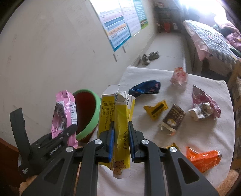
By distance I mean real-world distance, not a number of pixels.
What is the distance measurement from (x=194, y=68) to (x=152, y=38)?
4.072 ft

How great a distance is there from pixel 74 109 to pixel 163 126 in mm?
242

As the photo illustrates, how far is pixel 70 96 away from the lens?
22.4 centimetres

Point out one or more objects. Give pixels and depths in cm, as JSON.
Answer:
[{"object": "brown sachet", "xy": [173, 119], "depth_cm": 22.6}, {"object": "bin", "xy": [96, 108], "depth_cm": 32.0}, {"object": "blue wrapper", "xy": [144, 89], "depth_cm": 31.1}, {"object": "flattened yellow medicine box", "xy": [119, 114], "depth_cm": 10.1}, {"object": "pink wrapper", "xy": [179, 76], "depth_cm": 28.4}, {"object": "pink bag", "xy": [64, 111], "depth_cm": 18.4}]

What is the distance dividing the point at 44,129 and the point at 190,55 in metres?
1.73

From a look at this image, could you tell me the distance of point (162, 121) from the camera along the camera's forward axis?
0.775 ft

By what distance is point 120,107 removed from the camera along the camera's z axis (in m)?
0.10

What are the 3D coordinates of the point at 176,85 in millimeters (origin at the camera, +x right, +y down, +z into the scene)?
(213, -59, 304)

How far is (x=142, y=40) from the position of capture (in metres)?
1.14

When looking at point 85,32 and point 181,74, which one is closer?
point 181,74

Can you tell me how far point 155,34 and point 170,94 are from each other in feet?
6.59

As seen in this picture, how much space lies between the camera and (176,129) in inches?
8.27

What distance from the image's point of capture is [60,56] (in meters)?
0.39

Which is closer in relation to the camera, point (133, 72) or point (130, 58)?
point (133, 72)

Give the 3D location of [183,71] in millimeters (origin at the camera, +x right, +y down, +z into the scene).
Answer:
(244, -118, 288)

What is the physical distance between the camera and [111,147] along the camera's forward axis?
78mm

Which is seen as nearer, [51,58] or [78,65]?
[51,58]

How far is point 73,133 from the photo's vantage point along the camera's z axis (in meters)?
0.19
